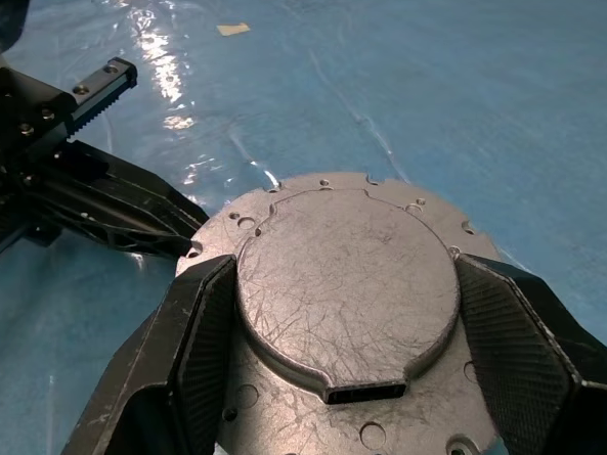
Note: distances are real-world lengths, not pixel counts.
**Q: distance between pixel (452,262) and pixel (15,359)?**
17.0 centimeters

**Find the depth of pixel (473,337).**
9.0 centimeters

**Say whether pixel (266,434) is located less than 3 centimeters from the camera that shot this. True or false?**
False

